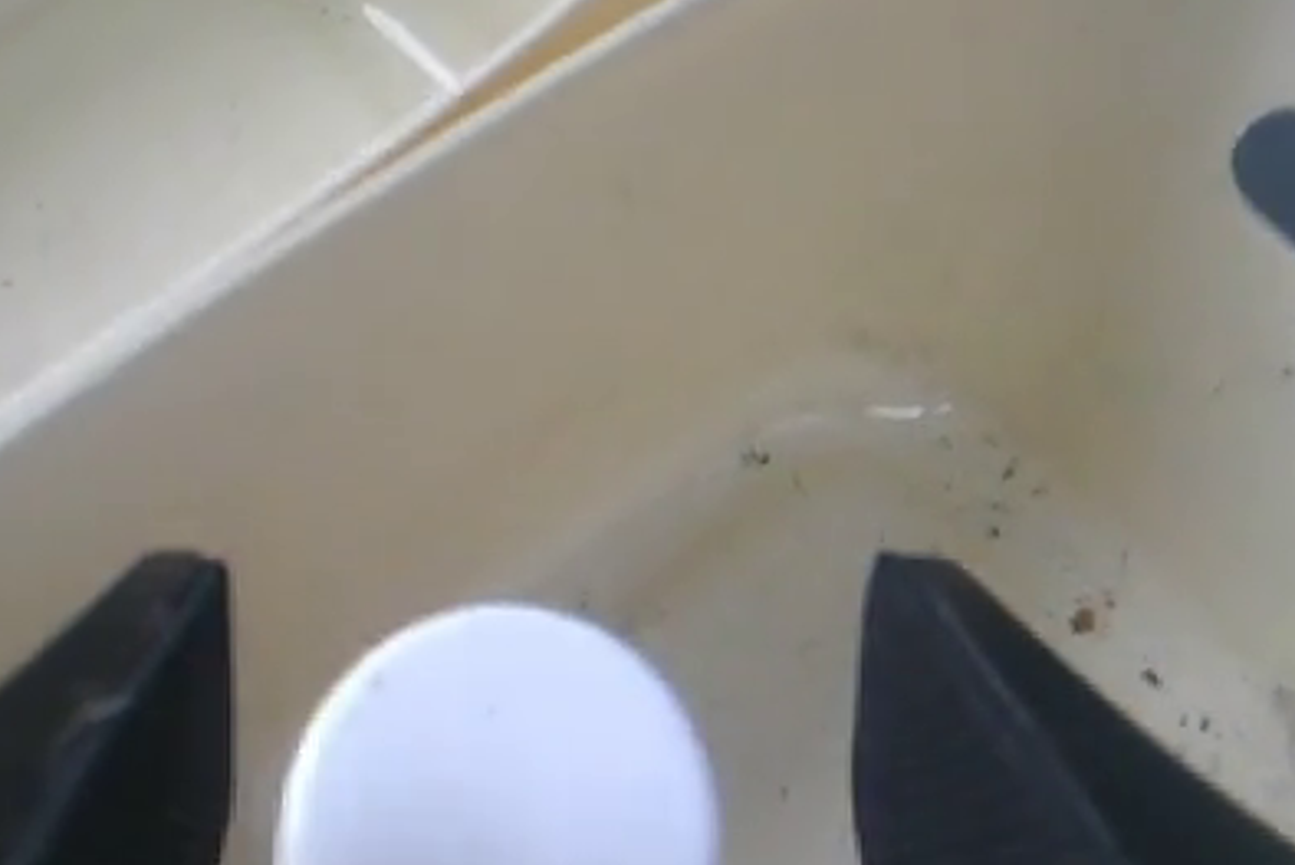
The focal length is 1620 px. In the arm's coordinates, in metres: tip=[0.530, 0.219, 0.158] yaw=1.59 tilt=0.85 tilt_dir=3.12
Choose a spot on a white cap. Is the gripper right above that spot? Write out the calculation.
White cap: at (494, 833)
Going straight down, the gripper lands at: (534, 751)
Error right in the image ≈ -0.003 m
Error up in the image ≈ -0.007 m
Image right, in the arm's axes = (cos(yaw), sin(yaw)) = (cos(1.59), sin(1.59)) = (-0.019, 1.000)
Image up, in the arm's axes = (-sin(yaw), cos(yaw)) = (-1.000, -0.019)
Move = error right · image right + error up · image up = -0.003 · (-0.019, 1.000) + (-0.007) · (-1.000, -0.019) = (0.007, -0.003) m
New position = tip + move = (0.530, 0.219) + (0.007, -0.003) = (0.537, 0.216) m
Distance to move = √(0.007² + (-0.003)²) = 0.008 m
Lined up (within 0.02 m)? 0.008 < 0.02, so yes
